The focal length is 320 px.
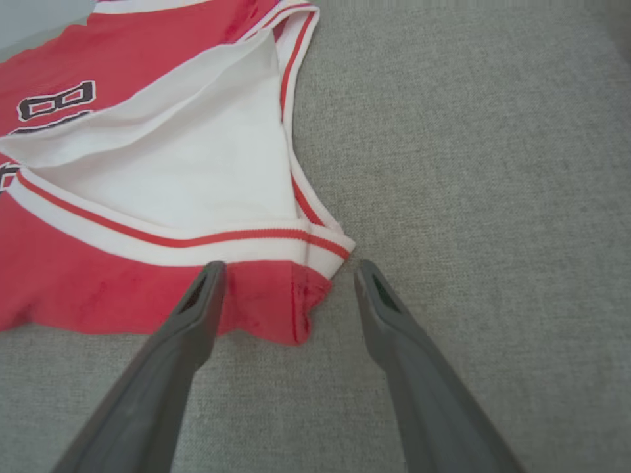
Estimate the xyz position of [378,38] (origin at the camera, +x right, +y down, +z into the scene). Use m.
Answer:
(0.032, -0.101, 0.165)

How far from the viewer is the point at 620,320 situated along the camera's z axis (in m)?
0.104

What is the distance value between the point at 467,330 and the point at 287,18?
182mm

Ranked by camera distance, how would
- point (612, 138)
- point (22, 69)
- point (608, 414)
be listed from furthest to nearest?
point (22, 69)
point (612, 138)
point (608, 414)

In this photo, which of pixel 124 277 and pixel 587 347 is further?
pixel 124 277

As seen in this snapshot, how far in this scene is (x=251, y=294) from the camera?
116 millimetres

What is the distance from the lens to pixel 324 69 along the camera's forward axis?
0.163 metres

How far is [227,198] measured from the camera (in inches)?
5.24

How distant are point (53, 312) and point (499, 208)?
18.4 centimetres

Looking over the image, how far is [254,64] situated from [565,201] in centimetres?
13.8

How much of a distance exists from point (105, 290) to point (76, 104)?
0.136 metres

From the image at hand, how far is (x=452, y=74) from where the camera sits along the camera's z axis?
0.146 meters

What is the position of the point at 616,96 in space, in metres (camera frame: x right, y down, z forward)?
(0.119, -0.056, 0.129)

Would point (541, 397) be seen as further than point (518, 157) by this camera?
No

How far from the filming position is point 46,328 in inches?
5.45

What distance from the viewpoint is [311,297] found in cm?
11.7

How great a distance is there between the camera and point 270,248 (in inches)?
4.65

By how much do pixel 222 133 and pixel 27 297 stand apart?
110 mm

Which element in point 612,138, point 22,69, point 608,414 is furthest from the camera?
point 22,69

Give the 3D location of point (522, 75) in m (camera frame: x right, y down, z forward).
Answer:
(0.088, -0.068, 0.139)

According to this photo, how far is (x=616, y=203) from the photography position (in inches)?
4.51

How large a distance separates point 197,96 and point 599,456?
192 mm
